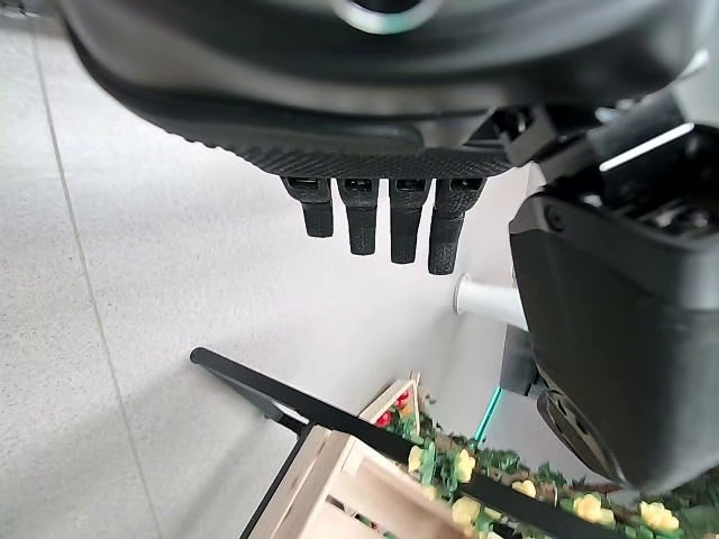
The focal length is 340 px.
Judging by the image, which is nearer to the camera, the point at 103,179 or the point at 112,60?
the point at 112,60

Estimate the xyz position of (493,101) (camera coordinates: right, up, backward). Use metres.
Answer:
(0.016, 0.025, -0.047)

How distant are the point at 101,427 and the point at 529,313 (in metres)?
0.66

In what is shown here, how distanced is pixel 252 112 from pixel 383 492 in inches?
18.32

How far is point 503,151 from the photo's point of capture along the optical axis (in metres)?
0.07

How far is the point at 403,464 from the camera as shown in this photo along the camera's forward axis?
39.6cm

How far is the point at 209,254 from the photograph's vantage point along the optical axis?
0.62m

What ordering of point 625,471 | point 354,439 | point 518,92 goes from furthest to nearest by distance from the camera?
1. point 354,439
2. point 625,471
3. point 518,92

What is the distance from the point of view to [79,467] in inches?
19.36

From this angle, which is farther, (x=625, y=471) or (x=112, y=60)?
(x=625, y=471)

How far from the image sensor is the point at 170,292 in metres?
0.57

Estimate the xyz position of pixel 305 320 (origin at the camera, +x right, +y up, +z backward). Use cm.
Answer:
(-18.5, -10.2, -86.6)

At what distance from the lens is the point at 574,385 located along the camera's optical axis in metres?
0.07

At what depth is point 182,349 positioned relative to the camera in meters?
0.60

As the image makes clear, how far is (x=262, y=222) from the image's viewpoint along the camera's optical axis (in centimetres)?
70.6

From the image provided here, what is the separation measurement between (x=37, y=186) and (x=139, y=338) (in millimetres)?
244

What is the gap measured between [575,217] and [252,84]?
5.2 centimetres

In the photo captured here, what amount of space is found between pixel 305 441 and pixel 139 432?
31.7cm

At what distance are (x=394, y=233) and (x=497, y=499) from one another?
35.1 cm

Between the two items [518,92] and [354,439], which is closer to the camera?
[518,92]

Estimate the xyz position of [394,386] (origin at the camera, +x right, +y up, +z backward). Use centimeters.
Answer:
(6.7, -42.0, -134.5)

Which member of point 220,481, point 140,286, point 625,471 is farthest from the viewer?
point 220,481

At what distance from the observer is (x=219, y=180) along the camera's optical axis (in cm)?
61.3
